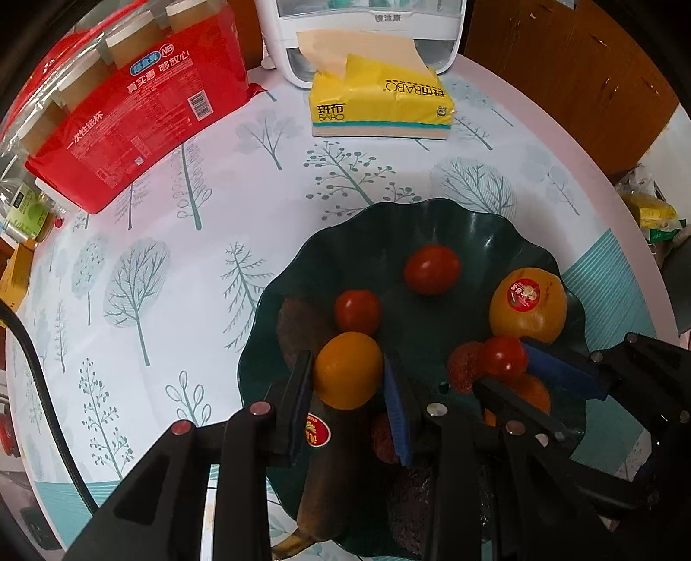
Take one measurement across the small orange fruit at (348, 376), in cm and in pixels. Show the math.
Real size ≈ 3.5 cm
Edge pixels: (348, 332), (348, 410)
Size in the image = 410 - 332 = 78 px
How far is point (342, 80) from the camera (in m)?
0.179
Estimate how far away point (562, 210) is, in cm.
19.4
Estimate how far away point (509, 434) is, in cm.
6.0
